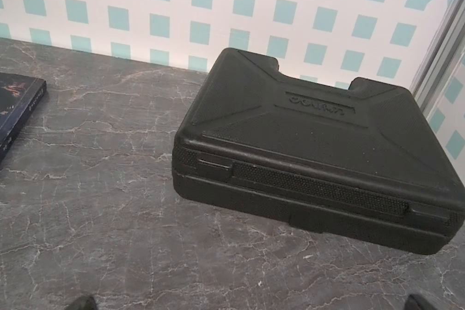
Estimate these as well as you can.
- Compute the real length of the thick black plastic case at pixel (319, 158). (in cm) Number only.
= 22.5
- Camera-to-thick black plastic case at pixel (319, 158) range? (in cm) Number only.
= 24.0
